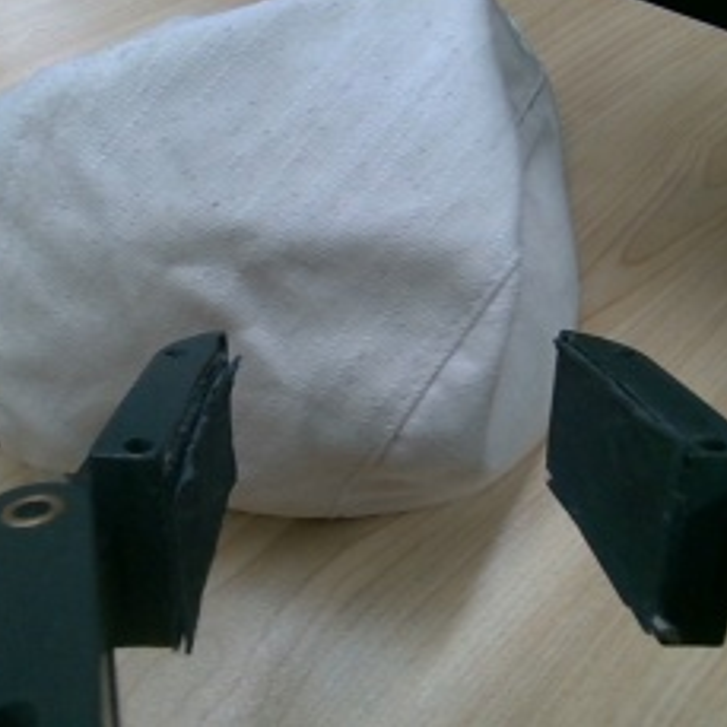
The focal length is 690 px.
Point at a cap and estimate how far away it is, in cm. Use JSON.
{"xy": [252, 236], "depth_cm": 13.1}
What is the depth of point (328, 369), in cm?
13.4
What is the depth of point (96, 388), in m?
0.143
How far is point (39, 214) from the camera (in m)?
0.143
